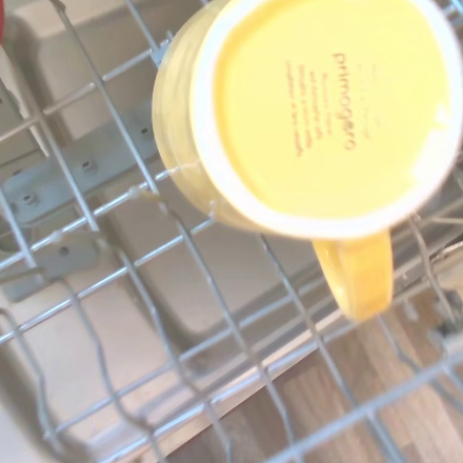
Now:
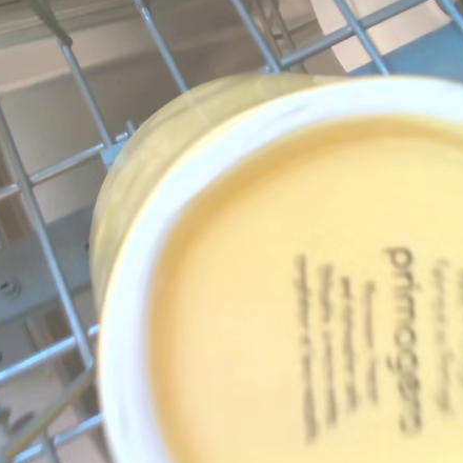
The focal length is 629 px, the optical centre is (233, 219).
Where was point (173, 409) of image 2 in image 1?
[229, 140]
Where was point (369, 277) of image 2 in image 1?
[324, 70]
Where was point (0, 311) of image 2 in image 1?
[84, 184]
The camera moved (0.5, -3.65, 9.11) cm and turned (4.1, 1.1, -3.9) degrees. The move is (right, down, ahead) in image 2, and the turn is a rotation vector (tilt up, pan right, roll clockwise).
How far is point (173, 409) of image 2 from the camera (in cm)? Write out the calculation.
In image 1: (229, 140)
Lens distortion: small
With the camera's turn undone = (229, 140) rotated by (-4.1, -1.1, 3.9) degrees = (221, 185)
Shift in y = 185 - 409 = -224 px
Pixels from centre = 185 - 219 = -34 px
Depth = (focal length * move down - pixels from centre * move ahead) / shift = (629 * (-3.65) - (-34) * 9.11) / (-224) = (-2295.85 - (-309.74)) / (-224) = -1986.11 / (-224) = 8.9 cm
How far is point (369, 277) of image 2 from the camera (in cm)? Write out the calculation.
In image 1: (324, 70)
Lens distortion: small
With the camera's turn undone = (324, 70) rotated by (-4.1, -1.1, 3.9) degrees = (319, 123)
Shift in y = 123 - 277 = -154 px
Pixels from centre = 123 - 219 = -96 px
Depth = (focal length * move down - pixels from centre * move ahead) / shift = (629 * (-3.65) - (-96) * 9.11) / (-154) = (-2295.85 - (-874.56)) / (-154) = -1421.29 / (-154) = 9.2 cm
